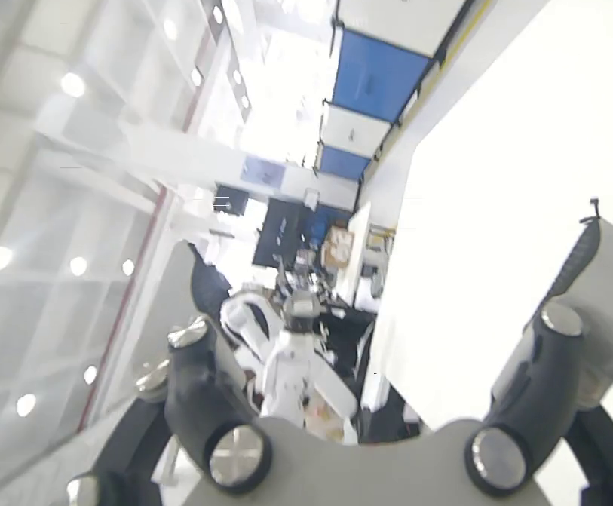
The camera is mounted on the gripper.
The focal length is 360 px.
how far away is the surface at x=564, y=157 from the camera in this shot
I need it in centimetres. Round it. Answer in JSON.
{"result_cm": 29}

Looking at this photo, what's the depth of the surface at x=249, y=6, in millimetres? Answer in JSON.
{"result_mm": 7265}

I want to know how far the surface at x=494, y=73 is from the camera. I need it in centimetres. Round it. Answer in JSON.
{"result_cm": 48}

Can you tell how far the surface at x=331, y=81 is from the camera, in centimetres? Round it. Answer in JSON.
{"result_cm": 383}

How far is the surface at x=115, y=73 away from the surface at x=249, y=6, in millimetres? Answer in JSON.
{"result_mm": 3101}

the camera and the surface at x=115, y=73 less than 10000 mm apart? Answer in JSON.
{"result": true}

